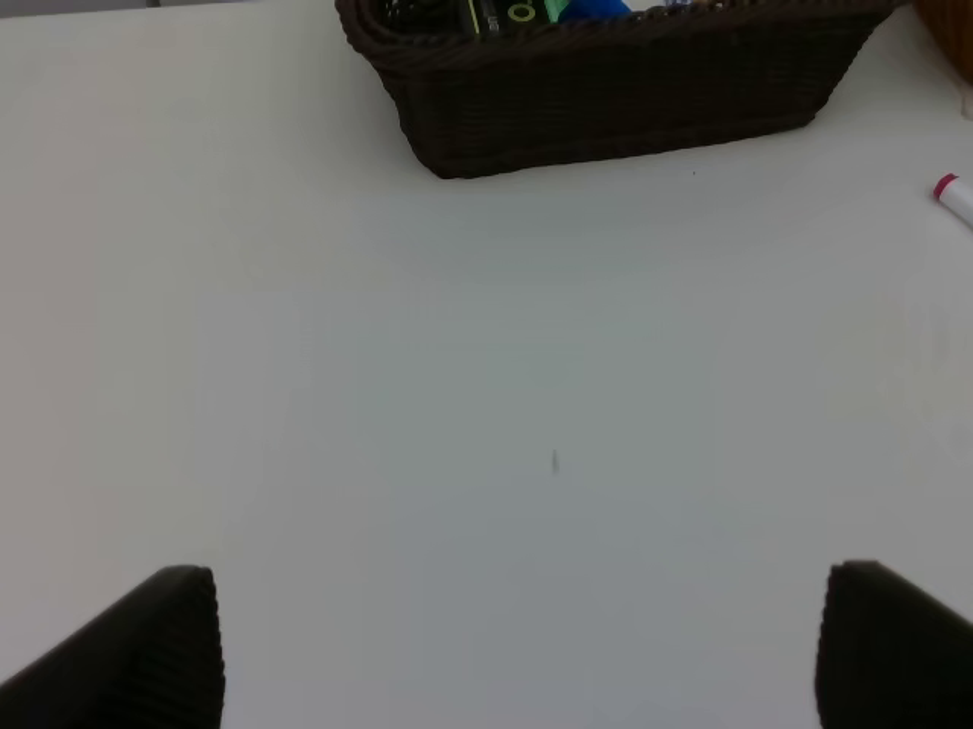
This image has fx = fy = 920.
Quick sanity check: is the dark brown basket at (735,69) closer than 26cm to the end effector tips?
a. Yes b. No
-> b
